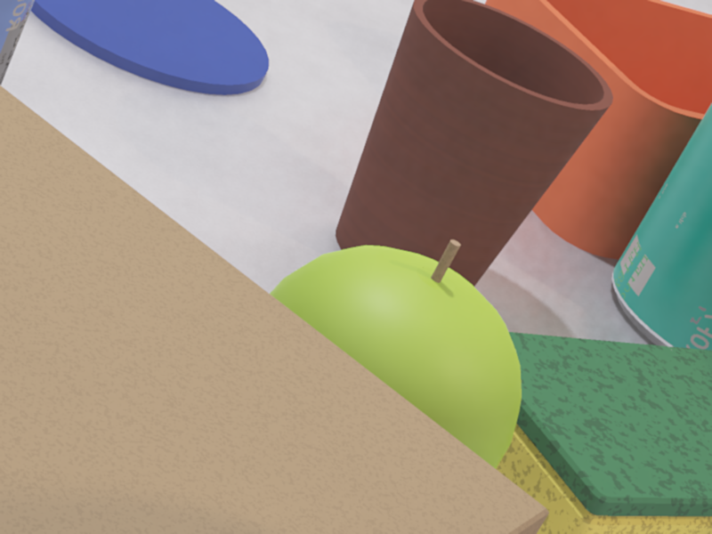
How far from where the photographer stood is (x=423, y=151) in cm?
52.1

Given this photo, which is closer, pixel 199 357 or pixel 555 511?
pixel 199 357

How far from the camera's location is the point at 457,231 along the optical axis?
53.1 centimetres

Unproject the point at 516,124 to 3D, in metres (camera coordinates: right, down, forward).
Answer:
(0.045, -0.040, 0.510)

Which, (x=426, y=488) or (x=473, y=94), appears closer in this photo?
(x=426, y=488)

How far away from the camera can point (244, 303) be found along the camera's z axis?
0.38 meters

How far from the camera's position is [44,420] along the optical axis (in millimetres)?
310

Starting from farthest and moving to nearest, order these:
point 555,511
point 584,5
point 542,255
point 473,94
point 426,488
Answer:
1. point 584,5
2. point 542,255
3. point 473,94
4. point 555,511
5. point 426,488

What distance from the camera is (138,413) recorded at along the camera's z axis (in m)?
0.32

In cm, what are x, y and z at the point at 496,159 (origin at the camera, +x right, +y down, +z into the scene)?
(4.0, -3.0, 51.7)

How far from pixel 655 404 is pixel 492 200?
79 mm

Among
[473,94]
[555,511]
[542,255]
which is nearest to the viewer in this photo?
[555,511]

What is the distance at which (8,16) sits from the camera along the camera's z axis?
489 mm

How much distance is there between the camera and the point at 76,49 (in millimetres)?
593

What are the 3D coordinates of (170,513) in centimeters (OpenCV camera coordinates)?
(-3.1, 4.1, 30.3)

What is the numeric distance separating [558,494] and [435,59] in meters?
0.14

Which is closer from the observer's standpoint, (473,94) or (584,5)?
(473,94)

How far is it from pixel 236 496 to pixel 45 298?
58 millimetres

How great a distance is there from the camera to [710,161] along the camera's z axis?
577mm

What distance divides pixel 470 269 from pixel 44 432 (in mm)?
254

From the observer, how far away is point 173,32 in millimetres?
631

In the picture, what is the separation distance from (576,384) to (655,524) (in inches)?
1.82

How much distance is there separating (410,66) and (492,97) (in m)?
0.03
